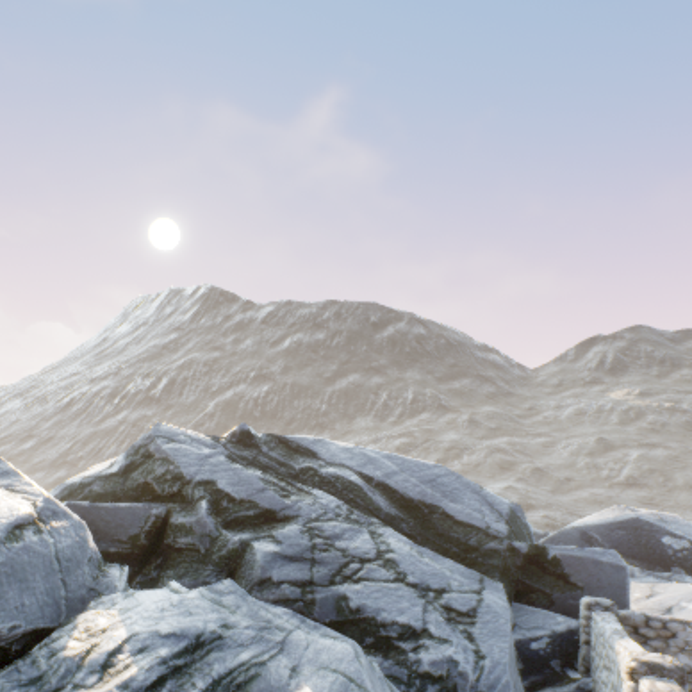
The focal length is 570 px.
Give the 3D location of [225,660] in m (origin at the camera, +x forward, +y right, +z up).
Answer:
(7.63, -1.76, -4.66)

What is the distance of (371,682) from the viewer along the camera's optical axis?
789 centimetres

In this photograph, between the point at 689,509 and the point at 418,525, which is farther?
the point at 689,509

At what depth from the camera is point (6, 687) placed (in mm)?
6618

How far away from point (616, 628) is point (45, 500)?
38.9ft

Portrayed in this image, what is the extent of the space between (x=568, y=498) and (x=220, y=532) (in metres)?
47.9

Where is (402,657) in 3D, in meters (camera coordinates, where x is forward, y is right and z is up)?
(10.73, 1.12, -6.26)

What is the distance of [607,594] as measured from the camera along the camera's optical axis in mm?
16097

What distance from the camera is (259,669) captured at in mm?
7736

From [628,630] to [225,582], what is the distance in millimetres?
9765

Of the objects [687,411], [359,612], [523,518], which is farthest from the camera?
[687,411]

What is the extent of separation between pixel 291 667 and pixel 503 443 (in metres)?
68.2

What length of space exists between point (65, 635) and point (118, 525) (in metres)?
6.10

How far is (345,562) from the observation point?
42.2 feet

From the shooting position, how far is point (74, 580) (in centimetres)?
906

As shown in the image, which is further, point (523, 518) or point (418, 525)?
point (523, 518)

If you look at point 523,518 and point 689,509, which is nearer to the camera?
point 523,518

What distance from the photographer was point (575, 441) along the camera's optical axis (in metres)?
73.6

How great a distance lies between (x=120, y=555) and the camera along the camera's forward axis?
44.9 feet

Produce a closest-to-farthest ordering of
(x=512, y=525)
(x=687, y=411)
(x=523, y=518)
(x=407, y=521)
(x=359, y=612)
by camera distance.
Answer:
1. (x=359, y=612)
2. (x=407, y=521)
3. (x=512, y=525)
4. (x=523, y=518)
5. (x=687, y=411)

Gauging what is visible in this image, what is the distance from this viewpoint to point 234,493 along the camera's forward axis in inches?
573

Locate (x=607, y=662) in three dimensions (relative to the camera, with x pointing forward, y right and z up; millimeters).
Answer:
(11282, 5213, -6440)

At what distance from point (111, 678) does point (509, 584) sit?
38.4ft
